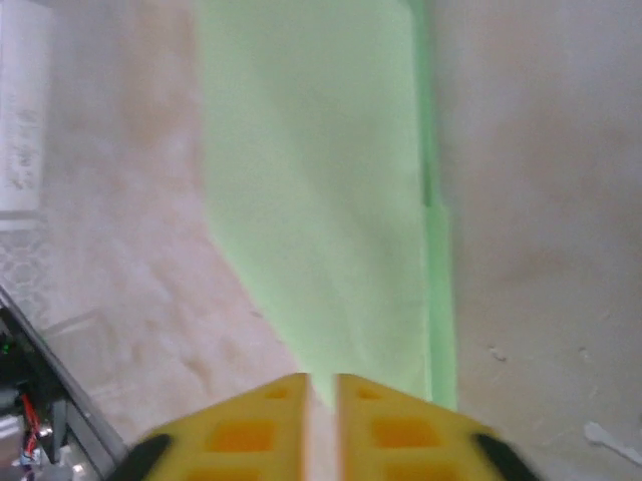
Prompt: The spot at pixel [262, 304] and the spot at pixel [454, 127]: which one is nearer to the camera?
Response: the spot at pixel [454, 127]

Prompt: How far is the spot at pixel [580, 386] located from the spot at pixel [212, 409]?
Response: ~7.3 centimeters

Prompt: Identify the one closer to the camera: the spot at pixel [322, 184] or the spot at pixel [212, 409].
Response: the spot at pixel [212, 409]

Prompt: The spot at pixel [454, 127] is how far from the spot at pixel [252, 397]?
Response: ~7.3 centimeters

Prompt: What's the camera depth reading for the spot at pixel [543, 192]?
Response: ~8.0 centimeters

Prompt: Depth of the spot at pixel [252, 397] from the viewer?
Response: ~7.7 centimeters

